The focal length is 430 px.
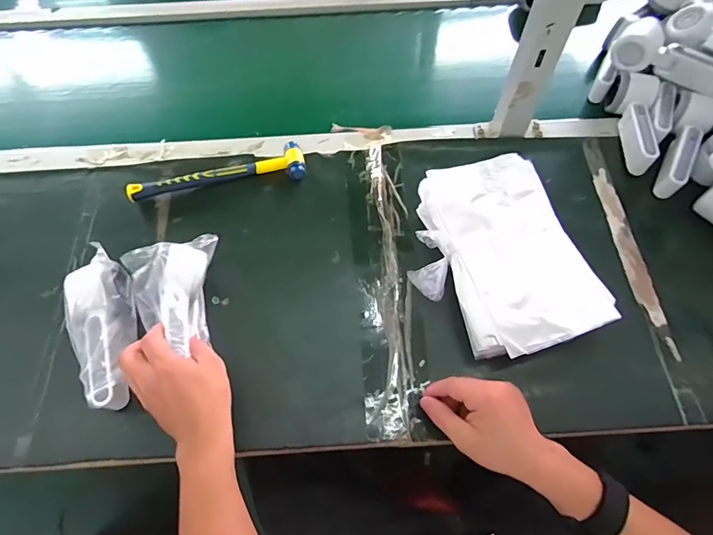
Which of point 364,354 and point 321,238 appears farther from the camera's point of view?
point 321,238

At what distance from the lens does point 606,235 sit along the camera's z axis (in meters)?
0.58

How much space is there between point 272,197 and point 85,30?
57.9 centimetres

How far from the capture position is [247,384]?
501 mm

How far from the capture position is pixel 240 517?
15.54 inches

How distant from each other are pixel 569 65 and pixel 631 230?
320 mm

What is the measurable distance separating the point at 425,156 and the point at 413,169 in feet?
0.09

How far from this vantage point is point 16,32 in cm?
81.1

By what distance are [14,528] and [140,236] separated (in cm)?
99.0

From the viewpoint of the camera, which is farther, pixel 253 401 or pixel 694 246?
pixel 694 246

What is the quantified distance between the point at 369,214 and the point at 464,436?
303mm

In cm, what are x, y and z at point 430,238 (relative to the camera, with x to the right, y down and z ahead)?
(8.6, -3.4, 50.2)

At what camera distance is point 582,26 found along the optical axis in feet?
2.80

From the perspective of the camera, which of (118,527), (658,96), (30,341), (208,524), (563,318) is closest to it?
(208,524)

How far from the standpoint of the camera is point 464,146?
0.62 metres

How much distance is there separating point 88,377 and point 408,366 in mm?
349

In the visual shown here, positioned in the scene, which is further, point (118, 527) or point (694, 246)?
point (118, 527)

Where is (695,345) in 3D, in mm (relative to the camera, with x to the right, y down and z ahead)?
(400, 92, 510)

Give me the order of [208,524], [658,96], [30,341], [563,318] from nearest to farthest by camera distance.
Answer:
1. [208,524]
2. [563,318]
3. [30,341]
4. [658,96]

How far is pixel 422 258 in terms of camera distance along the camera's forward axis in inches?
21.78

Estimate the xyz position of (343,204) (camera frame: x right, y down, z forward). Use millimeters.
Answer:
(-18, -88, 600)

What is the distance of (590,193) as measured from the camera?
1.999ft

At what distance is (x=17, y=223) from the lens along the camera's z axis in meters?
0.60
